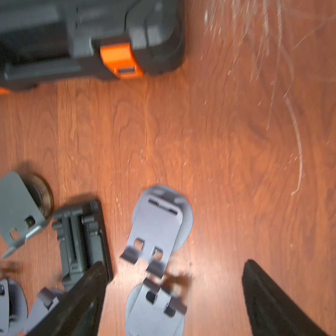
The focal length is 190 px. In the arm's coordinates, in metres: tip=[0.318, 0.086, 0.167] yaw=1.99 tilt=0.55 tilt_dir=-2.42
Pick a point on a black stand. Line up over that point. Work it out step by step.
Black stand: pixel (81, 242)
Where the gripper would land: (198, 213)
Error right in the picture ≈ -0.157 m
Error up in the picture ≈ -0.038 m
Picture right, in the arm's axes = (cos(yaw), sin(yaw)) = (cos(1.99), sin(1.99)) = (-0.407, 0.913)
Picture up, in the arm's axes = (-sin(yaw), cos(yaw)) = (-0.913, -0.407)
Move = error right · picture right + error up · picture up = -0.157 · (-0.407, 0.913) + (-0.038) · (-0.913, -0.407) = (0.099, -0.128) m
New position = tip + move = (0.318, 0.086) + (0.099, -0.128) = (0.417, -0.042) m
Length of the move = √(0.099² + (-0.128)²) = 0.162 m
Lined up already (within 0.02 m)? 0.162 ≥ 0.02, so no
